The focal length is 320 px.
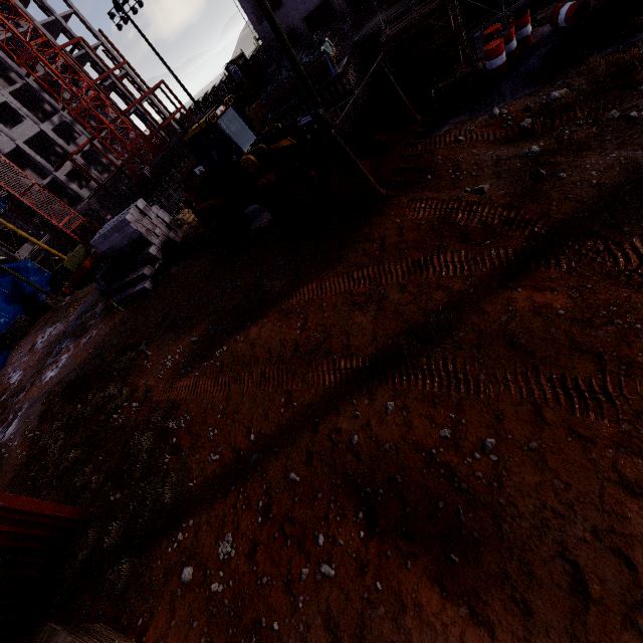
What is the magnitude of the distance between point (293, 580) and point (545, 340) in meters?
5.40

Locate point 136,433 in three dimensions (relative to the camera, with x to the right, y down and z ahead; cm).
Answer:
(-540, 326, 937)

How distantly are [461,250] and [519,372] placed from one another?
10.1 feet

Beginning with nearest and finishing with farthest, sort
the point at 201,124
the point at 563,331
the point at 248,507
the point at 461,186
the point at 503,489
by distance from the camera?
the point at 503,489 < the point at 563,331 < the point at 248,507 < the point at 461,186 < the point at 201,124

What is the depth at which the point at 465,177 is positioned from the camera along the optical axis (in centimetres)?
838

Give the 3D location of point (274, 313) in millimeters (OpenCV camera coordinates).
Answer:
(-1386, -224, 9539)

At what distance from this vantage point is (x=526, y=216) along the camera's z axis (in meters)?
6.54

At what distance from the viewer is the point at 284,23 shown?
3111 centimetres

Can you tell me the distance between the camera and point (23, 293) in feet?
105

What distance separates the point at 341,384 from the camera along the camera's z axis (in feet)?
21.9

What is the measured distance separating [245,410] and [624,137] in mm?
9969

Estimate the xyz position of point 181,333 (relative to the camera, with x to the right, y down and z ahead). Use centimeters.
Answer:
(-534, 44, 1224)

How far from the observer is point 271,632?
4703 mm

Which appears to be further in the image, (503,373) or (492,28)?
(492,28)

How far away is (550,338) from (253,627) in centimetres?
634

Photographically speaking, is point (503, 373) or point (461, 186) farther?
point (461, 186)

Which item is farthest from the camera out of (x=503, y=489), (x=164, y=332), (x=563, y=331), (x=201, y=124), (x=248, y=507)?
(x=164, y=332)

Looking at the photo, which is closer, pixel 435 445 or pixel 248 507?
pixel 435 445

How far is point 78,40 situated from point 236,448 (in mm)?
58370

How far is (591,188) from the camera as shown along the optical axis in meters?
6.13

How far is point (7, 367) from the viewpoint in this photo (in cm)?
2614

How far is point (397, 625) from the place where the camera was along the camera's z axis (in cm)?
394

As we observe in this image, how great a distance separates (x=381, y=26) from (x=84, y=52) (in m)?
45.4
